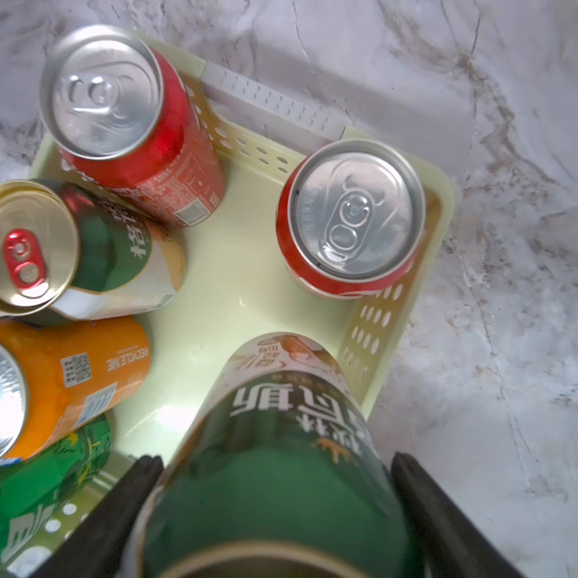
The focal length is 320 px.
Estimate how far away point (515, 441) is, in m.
0.236
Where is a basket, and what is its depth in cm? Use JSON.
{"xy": [241, 297], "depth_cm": 24.7}
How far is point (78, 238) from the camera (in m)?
0.137
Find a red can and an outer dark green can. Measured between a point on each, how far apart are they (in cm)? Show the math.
Red can: pixel (125, 129), depth: about 13.9 cm
Outer dark green can: pixel (272, 498), depth: about 5.9 cm
Difference in the image plane: about 11.8 cm
Depth difference = 13.9 - 5.9 = 8.0 cm
Distance = sqrt(difference in the image plane^2 + depth difference^2) = sqrt(11.8^2 + 8.0^2) = 14.3 cm
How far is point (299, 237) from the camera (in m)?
0.133
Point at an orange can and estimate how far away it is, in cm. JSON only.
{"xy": [9, 382], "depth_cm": 13.9}
